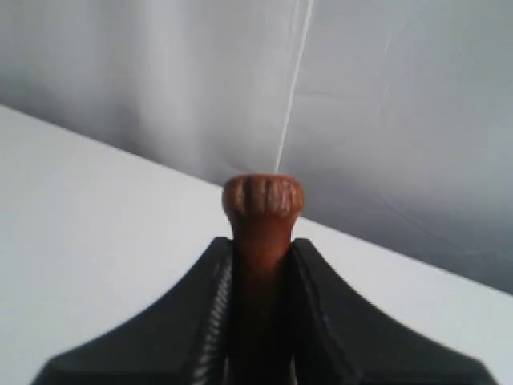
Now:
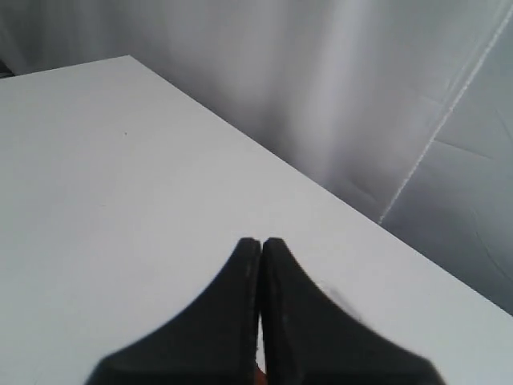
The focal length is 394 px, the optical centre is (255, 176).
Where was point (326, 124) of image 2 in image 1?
[182, 106]
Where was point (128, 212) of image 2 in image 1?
out of view
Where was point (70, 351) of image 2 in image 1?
out of view
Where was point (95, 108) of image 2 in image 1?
out of view
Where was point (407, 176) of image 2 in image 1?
[281, 143]
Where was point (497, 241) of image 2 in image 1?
[385, 187]
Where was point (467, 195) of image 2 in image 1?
[344, 146]
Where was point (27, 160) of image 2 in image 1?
out of view
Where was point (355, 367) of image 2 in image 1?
on the gripper
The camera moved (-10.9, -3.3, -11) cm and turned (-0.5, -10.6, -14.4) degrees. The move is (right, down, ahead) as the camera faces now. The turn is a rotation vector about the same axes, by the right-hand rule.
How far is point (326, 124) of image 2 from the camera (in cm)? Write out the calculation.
Match in image 1: (182, 106)
Lens distortion: small
Without the rotation = (182, 106) rotated by (0.5, 10.6, 14.4) degrees = (275, 97)
Parallax in x = 275 − 326 = -51 px
Pixels from centre = 275 − 255 = 20 px
Depth = (focal length × move right − pixels from centre × move ahead) / parallax = (394 × (-10.9) − 20 × (-11)) / (-51) = (-4294.6 − (-220)) / (-51) = -4074.6 / (-51) = 79.9 cm
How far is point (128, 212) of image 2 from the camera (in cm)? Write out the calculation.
Match in image 1: out of view, so can't triangulate
Estimated depth ≈ 62.7 cm
